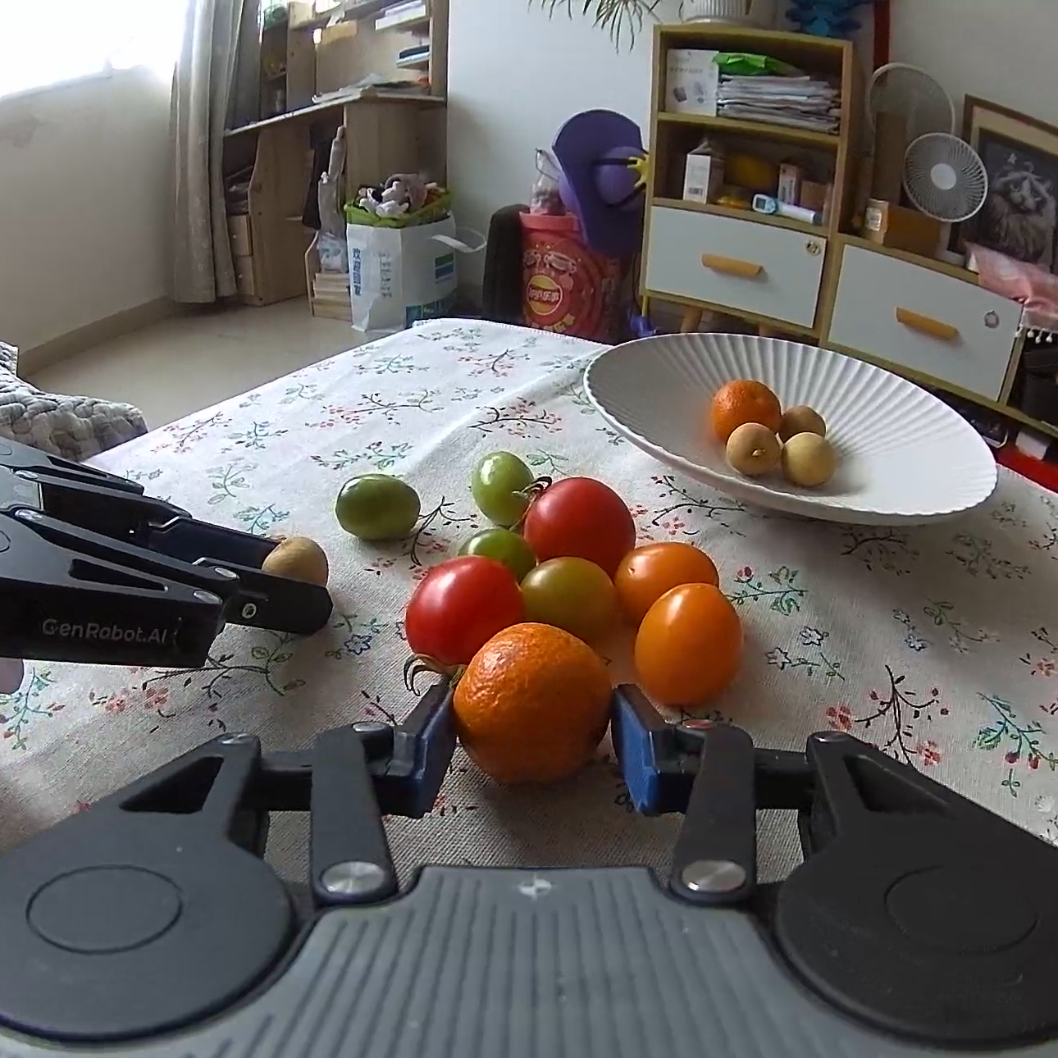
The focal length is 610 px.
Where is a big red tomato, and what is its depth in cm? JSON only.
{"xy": [466, 597], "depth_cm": 16.8}
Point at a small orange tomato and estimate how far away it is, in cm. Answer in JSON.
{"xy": [690, 635], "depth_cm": 15.9}
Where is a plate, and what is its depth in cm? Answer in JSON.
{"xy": [913, 464], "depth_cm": 25.4}
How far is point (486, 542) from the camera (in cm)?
20.2
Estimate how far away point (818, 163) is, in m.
0.933
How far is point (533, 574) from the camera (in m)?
0.190
